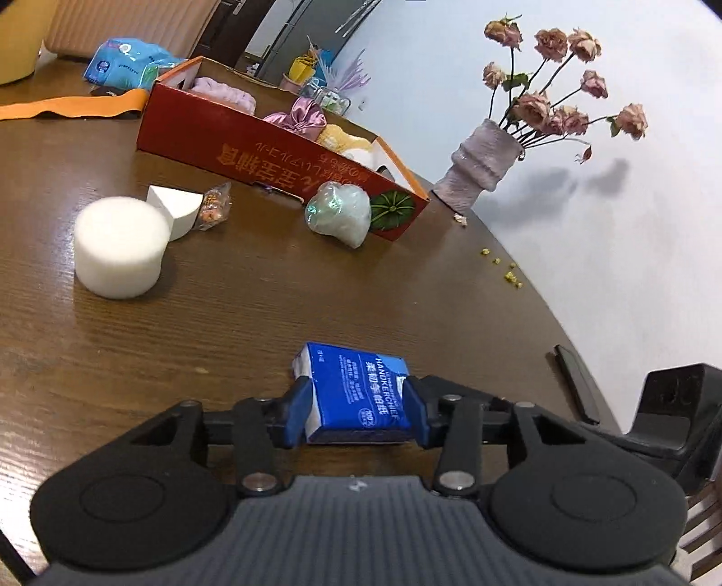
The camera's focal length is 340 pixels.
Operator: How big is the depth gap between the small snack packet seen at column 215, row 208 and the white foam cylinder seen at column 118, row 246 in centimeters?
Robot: 9.4
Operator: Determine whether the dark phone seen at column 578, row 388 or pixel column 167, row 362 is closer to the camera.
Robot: pixel column 167, row 362
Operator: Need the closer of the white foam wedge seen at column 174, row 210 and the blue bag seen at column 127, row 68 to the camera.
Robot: white foam wedge
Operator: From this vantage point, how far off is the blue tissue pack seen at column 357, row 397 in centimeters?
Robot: 16.1
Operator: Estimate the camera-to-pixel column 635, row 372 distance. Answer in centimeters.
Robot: 52.2
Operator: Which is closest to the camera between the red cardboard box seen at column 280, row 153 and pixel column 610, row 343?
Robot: red cardboard box seen at column 280, row 153
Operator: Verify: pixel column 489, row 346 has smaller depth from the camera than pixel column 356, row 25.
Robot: yes
